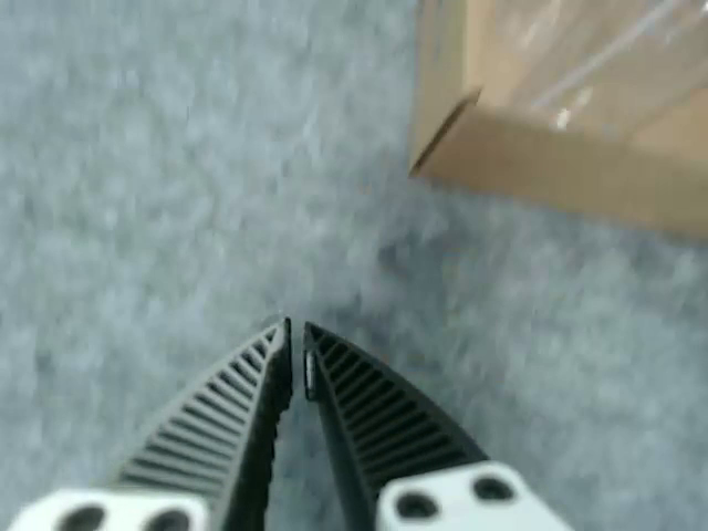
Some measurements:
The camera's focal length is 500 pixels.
- Report the depth value at pixel 44,342.
- 0.141 m
- Estimate how far from the lens pixel 454,491 is.
- 0.074 m
- Give the range difference of pixel 73,93 relative to pixel 366,389.
- 0.058 m
- Estimate the distance between the camera and pixel 417,454.
- 0.087 m
- Give the 3D distance separating pixel 454,491 and pixel 566,458.
- 0.095 m
